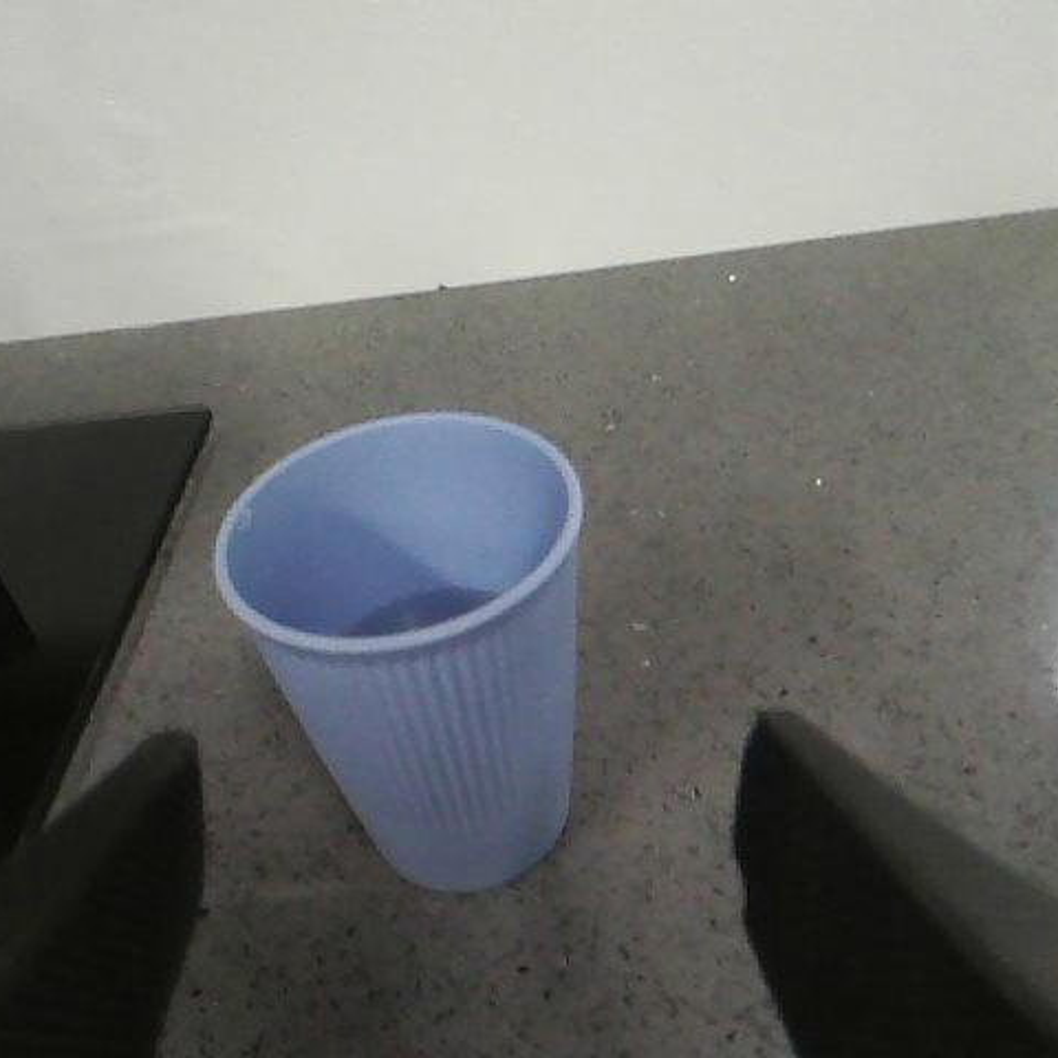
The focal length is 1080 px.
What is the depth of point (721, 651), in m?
0.335
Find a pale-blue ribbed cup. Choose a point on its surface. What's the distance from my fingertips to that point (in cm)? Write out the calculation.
Where the fingertips would meet: at (482, 799), depth ≈ 11.7 cm
Pale-blue ribbed cup: at (395, 563), depth ≈ 28.4 cm
Ahead = object depth - fingertip depth = 28.4 - 11.7 = 16.7 cm
Right of the fingertips ≈ -2.2 cm
Down from the fingertips ≈ -1.7 cm
Distance = sqrt(ahead^2 + right^2 + down^2) = sqrt(16.7^2 + (-2.2)^2 + (-1.7)^2) = 16.9 cm
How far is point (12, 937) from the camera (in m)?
0.075
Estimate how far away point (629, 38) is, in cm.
48.3
